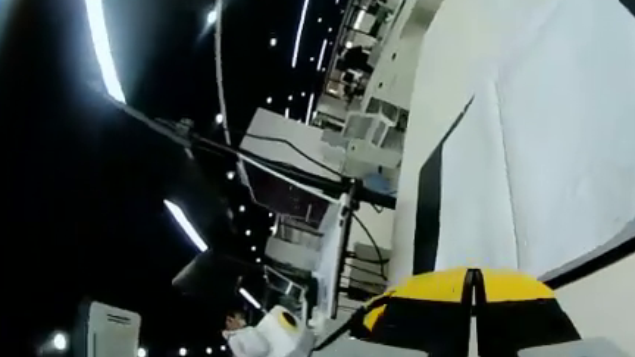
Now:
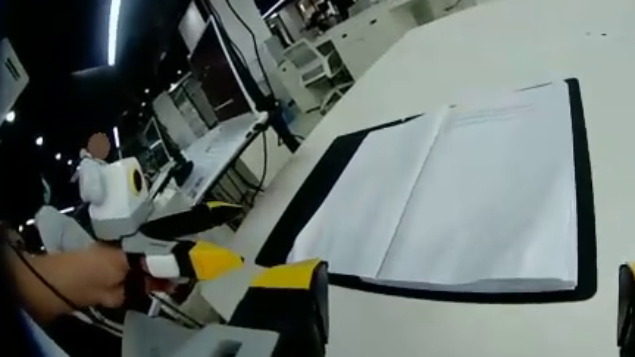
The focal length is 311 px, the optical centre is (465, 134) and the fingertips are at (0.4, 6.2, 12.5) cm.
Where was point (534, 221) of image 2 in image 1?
out of view
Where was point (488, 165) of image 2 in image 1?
[562, 89]
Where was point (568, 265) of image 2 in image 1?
out of view
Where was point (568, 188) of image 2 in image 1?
out of view
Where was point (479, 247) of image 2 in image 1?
[608, 186]
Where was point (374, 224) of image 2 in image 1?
[491, 221]
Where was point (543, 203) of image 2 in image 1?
out of view
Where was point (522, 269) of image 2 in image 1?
out of view
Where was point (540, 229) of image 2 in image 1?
out of view
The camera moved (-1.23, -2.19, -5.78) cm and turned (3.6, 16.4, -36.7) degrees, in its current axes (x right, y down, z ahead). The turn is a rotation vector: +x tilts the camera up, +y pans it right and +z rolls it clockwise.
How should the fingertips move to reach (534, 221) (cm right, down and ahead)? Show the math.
In image 1: out of view, so can't triangulate
Depth by eye ≈ 25.8 cm
Right of the camera ≈ 5.9 cm
Down from the camera ≈ 7.6 cm
From the fingertips = (right, down, depth) - fingertips = (5.9, 7.6, 25.8) - (0.4, 6.2, 12.5) = (5.5, 1.4, 13.3) cm
Would closing now pinch that exact spot? no
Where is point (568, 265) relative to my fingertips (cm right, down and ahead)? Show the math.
In image 1: out of view, so can't triangulate
Depth by eye ≈ 21.1 cm
Right of the camera ≈ 7.7 cm
Down from the camera ≈ 9.9 cm
From the fingertips = (right, down, depth) - fingertips = (7.7, 9.9, 21.1) - (0.4, 6.2, 12.5) = (7.3, 3.7, 8.6) cm
Would closing now pinch that exact spot? no
